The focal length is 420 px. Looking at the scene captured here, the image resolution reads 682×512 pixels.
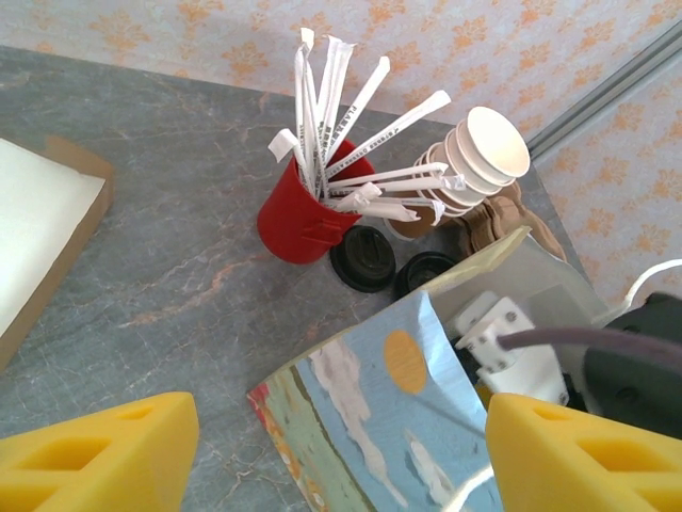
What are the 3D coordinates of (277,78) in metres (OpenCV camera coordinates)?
(-0.080, -0.245, 0.574)

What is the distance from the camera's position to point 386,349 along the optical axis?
20.2 centimetres

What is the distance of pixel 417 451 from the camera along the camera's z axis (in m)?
0.205

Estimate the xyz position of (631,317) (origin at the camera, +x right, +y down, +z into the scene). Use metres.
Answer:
(0.114, 0.023, 0.160)

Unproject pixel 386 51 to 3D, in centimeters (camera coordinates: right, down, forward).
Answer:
(7.0, -28.4, 57.7)

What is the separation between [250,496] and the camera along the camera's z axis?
0.358 metres

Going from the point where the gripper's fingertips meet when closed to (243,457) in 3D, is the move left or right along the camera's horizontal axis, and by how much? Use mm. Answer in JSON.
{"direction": "left", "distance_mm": 83}

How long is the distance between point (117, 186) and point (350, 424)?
0.338 metres

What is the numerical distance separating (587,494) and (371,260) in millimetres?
452

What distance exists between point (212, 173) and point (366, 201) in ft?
0.816

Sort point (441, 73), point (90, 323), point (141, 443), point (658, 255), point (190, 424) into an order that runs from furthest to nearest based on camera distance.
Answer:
point (658, 255) > point (441, 73) > point (90, 323) > point (190, 424) > point (141, 443)

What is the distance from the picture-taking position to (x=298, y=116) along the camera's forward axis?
0.376 m

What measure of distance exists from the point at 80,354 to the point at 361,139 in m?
0.458

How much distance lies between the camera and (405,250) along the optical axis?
56.6cm

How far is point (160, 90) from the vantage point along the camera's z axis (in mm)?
501

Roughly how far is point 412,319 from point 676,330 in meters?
0.094

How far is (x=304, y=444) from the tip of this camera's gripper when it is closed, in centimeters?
25.4

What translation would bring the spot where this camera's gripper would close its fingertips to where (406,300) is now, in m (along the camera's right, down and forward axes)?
(0.031, -0.015, 0.096)

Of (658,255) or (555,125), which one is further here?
(555,125)

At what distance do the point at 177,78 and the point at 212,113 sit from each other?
0.207 ft

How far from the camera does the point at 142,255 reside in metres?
0.406

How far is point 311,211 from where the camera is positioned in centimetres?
39.2

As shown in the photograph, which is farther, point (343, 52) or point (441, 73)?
point (441, 73)

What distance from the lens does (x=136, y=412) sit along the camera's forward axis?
80 millimetres

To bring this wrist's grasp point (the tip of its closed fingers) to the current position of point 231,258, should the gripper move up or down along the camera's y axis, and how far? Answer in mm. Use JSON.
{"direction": "up", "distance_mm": 33}

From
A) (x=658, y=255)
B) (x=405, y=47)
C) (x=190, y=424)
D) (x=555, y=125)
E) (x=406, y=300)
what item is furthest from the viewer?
(x=555, y=125)

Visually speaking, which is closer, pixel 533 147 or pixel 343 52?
pixel 343 52
